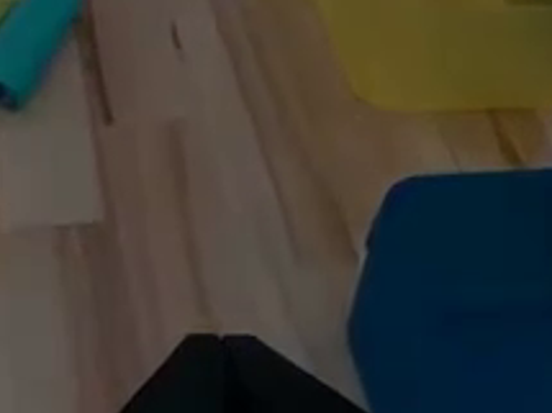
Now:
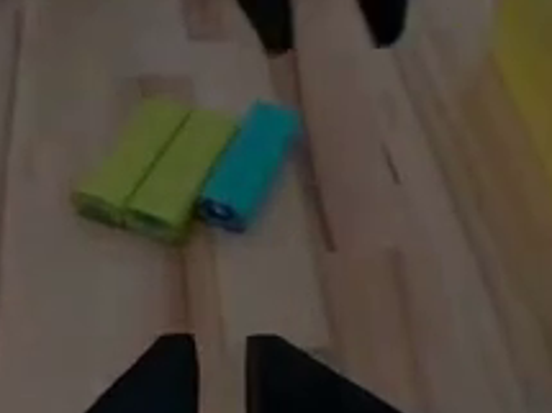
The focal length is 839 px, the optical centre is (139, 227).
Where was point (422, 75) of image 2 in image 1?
out of view
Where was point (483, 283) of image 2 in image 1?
[261, 150]
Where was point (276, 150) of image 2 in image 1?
[53, 23]
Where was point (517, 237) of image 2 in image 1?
[296, 104]
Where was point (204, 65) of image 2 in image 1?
out of view
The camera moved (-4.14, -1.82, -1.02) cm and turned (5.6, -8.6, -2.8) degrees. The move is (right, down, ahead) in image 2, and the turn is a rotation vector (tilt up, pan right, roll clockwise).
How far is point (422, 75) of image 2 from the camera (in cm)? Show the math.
Same point in image 1: out of view, so can't triangulate
Estimated depth ≈ 45.1 cm
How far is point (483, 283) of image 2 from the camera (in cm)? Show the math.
Same point in image 1: (261, 150)
Lens distortion: small
With the camera's turn undone = (261, 150) rotated by (-5.6, 8.6, 2.8) degrees = (395, 240)
Shift in x = 395 - 483 = -88 px
Pixels from centre = 395 - 139 = 256 px
Depth = (focal length × move right - pixels from centre × move ahead) / shift = (839 × (-4.14) - 256 × (-1.02)) / (-88) = (-3473.46 - (-261.12)) / (-88) = -3212.34 / (-88) = 36.5 cm
